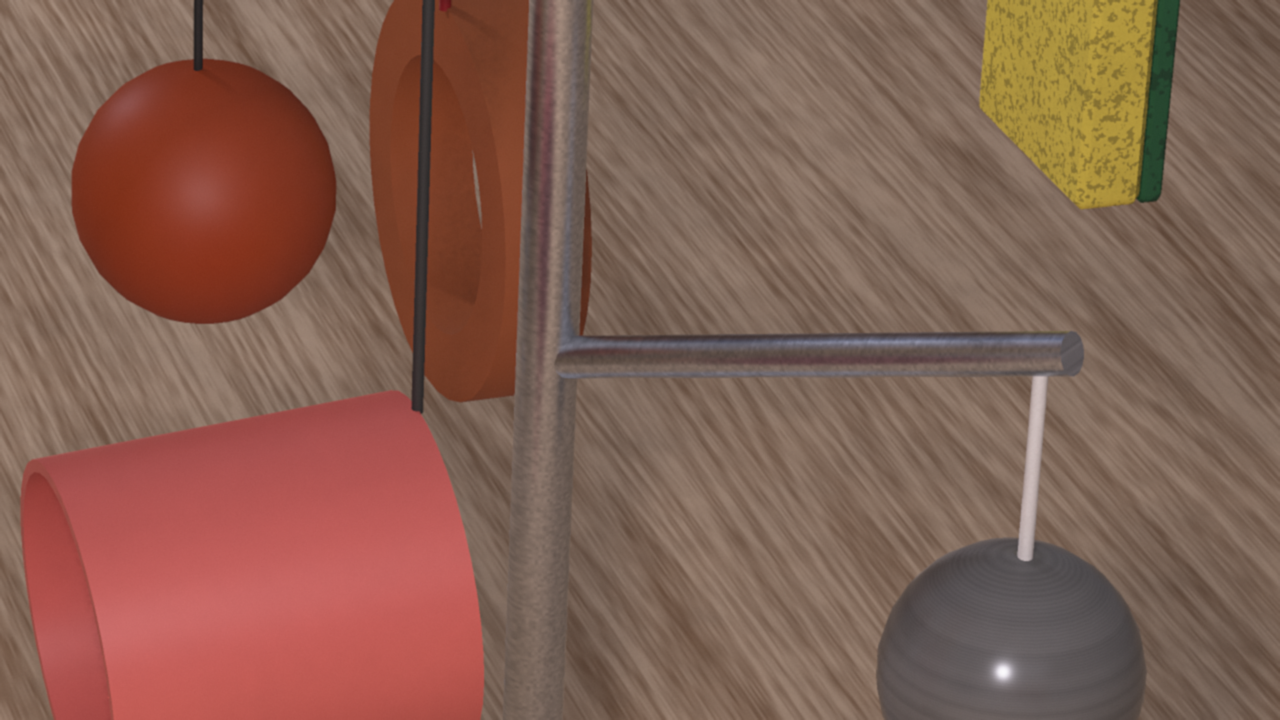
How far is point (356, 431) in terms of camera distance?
48.53 inches

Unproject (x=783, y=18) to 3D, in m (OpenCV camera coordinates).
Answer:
(0.058, -0.137, 2.123)

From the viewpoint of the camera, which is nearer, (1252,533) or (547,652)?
(547,652)

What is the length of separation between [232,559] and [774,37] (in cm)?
92.7

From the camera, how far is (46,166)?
6.434ft

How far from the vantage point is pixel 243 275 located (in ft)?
4.30

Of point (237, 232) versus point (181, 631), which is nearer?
point (181, 631)

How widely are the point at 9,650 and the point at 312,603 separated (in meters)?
0.44

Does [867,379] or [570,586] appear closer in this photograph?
[570,586]

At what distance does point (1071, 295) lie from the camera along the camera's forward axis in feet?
6.23

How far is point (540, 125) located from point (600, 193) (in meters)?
0.64

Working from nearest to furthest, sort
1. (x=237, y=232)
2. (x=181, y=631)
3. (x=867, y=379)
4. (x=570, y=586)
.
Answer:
(x=181, y=631) < (x=237, y=232) < (x=570, y=586) < (x=867, y=379)

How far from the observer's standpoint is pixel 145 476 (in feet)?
3.99

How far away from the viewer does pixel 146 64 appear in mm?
2052

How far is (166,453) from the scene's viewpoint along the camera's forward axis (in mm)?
1225

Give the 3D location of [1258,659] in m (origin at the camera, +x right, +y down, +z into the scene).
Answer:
(0.194, 0.094, 1.660)

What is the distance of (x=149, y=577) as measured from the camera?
1.20 m

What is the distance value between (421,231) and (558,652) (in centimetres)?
20.2

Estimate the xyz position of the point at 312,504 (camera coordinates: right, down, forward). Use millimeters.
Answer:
(-75, 33, 1215)

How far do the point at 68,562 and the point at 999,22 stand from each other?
30.9 cm

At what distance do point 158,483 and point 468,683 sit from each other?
8.6 centimetres

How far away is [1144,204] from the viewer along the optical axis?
6.474ft

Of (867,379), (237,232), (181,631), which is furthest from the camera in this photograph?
(867,379)
